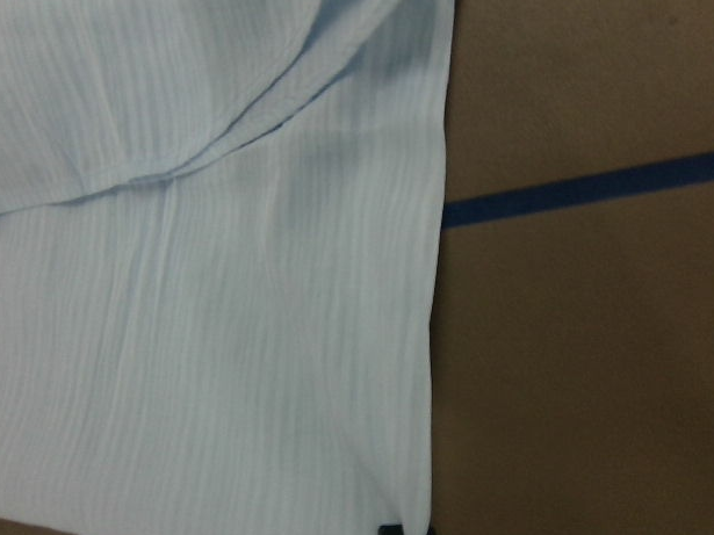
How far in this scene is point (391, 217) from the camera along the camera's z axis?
0.677 feet

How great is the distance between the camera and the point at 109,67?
0.236 meters

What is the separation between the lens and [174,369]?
232 millimetres

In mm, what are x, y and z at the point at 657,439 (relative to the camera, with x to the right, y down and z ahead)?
(104, 59, 185)

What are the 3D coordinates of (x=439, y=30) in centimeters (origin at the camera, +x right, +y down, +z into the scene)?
(3.1, -8.8, 19.9)

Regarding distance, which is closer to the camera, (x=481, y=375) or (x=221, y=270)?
(x=481, y=375)

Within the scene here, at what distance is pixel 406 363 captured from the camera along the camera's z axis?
20.2 centimetres

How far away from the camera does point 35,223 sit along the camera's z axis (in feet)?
0.816

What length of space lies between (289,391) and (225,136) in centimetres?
10.8

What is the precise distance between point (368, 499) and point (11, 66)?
0.253 metres

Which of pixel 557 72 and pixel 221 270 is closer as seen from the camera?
pixel 557 72

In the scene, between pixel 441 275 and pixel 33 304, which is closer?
pixel 441 275

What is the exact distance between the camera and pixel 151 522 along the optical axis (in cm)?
23.7

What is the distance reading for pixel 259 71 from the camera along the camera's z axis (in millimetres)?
215

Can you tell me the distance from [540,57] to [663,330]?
10.5cm

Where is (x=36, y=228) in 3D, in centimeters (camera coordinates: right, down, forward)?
(-14.8, -1.8, 24.9)

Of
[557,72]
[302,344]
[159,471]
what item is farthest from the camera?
[159,471]

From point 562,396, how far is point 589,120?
9.8 cm

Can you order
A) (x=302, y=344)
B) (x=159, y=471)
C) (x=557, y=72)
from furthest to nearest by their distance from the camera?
1. (x=159, y=471)
2. (x=302, y=344)
3. (x=557, y=72)

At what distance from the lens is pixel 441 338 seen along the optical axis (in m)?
0.204

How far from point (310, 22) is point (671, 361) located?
0.588 ft

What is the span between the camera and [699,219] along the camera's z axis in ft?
0.588

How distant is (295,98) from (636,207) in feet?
0.430
